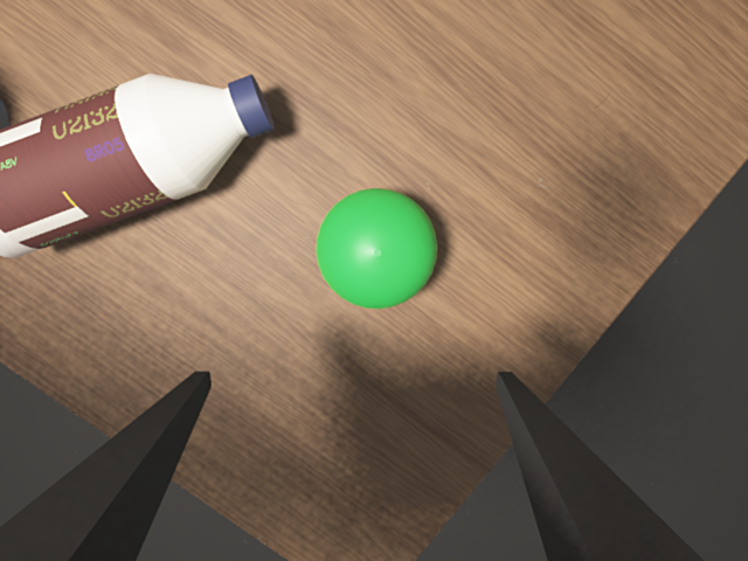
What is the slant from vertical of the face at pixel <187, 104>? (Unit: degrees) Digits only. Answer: 56
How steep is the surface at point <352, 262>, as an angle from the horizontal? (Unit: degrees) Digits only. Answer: 24
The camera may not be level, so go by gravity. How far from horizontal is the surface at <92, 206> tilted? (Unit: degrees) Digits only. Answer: 50
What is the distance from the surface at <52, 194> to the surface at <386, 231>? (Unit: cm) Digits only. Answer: 16.6
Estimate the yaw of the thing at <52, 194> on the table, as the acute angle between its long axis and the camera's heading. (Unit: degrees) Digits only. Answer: 75
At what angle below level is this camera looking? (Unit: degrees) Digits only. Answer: 83
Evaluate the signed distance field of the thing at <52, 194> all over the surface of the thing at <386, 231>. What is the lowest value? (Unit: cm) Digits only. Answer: 5.3
